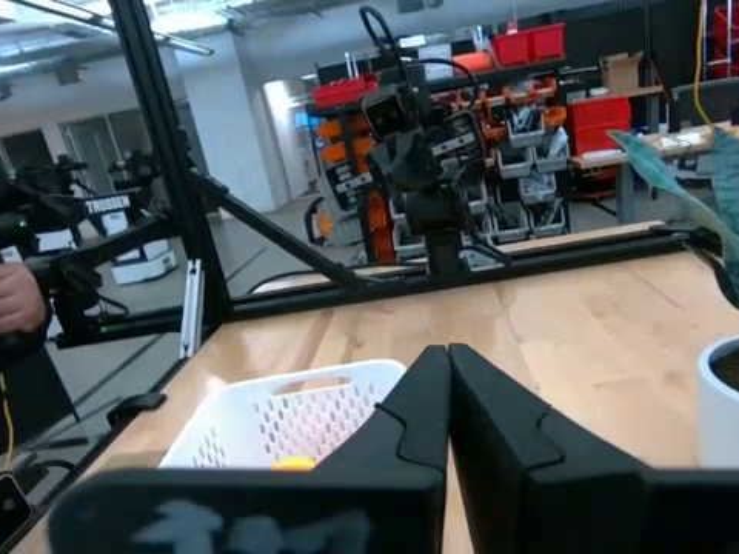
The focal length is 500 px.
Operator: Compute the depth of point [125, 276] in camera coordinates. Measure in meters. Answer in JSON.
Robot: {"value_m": 4.12}
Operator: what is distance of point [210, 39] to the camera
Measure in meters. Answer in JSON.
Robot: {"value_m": 4.81}
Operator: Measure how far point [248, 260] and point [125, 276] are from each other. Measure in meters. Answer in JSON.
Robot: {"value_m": 1.24}
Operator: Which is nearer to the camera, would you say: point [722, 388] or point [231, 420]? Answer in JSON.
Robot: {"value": "point [722, 388]"}
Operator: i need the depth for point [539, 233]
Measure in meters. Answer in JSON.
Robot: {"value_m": 2.23}
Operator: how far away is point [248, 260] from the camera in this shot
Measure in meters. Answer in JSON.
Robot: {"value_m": 3.60}
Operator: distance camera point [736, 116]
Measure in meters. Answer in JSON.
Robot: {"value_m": 2.54}
